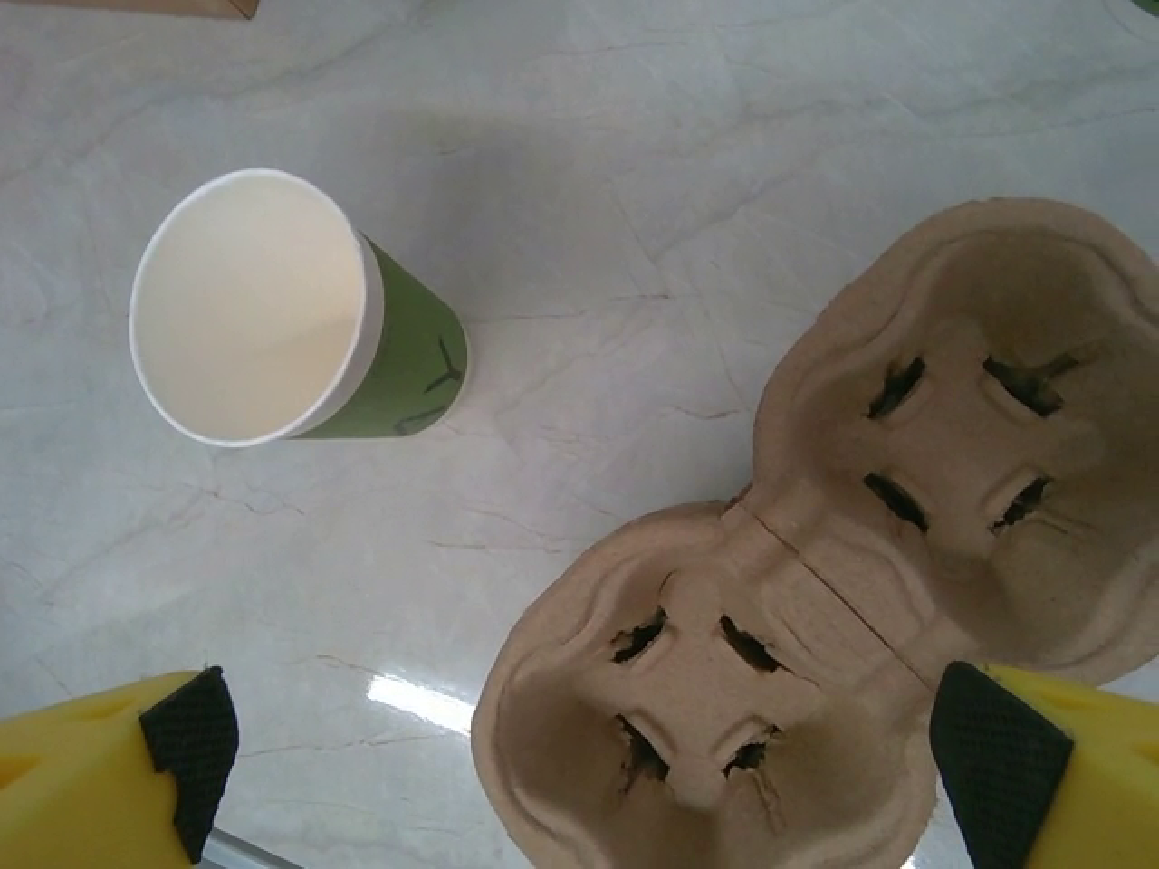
Report the depth value at the brown pulp cup carrier at (710, 697).
Close to 21.7 cm.
Report the depth value at the lidless green cup at (276, 324).
Close to 26.6 cm.
Is the lidless green cup at (276, 324)'s width bigger than 4 cm? Reply YES or NO.
YES
